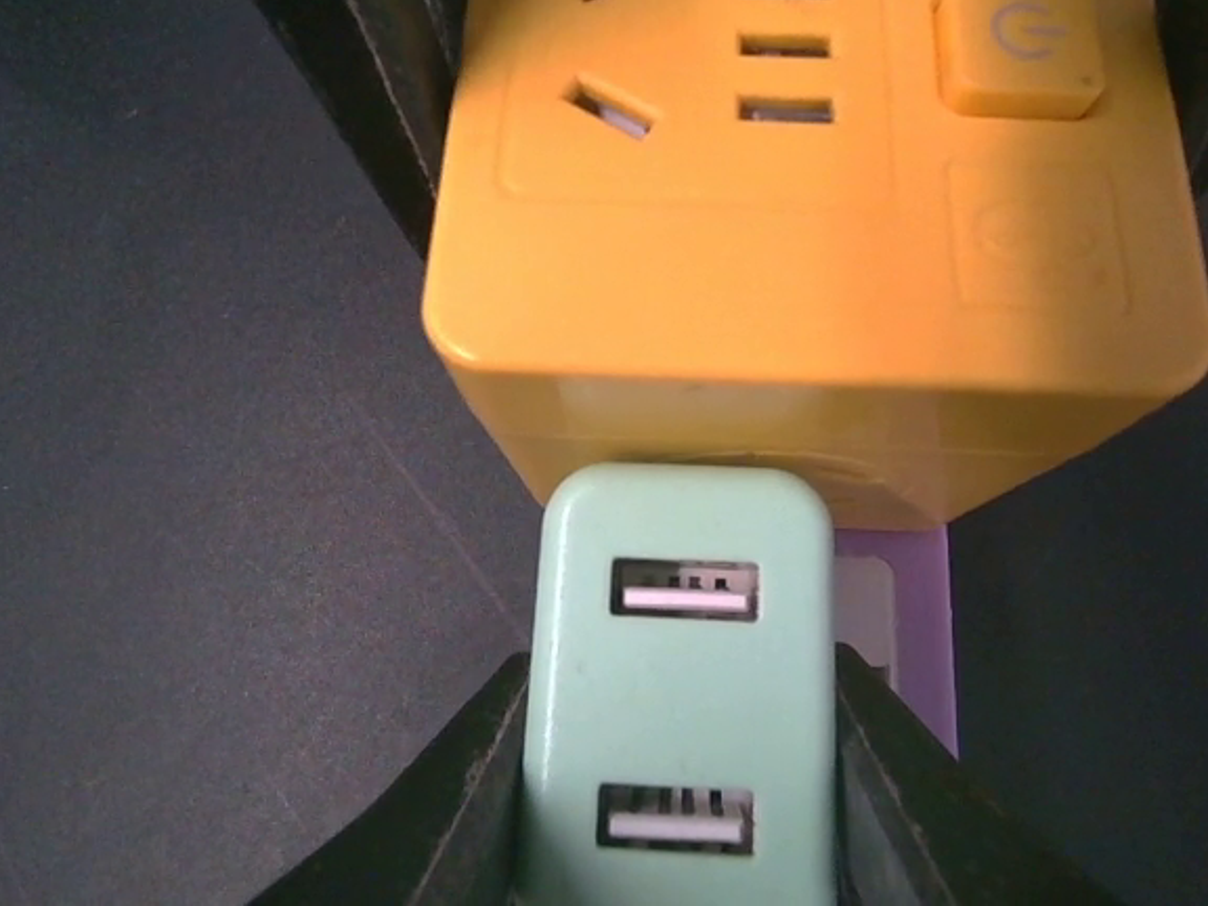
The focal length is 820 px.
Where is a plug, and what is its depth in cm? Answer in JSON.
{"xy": [680, 697], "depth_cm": 6.7}
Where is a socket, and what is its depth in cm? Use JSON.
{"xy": [821, 173], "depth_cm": 6.3}
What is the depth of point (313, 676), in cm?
14.1
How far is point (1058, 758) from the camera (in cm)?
13.1
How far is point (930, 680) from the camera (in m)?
0.115
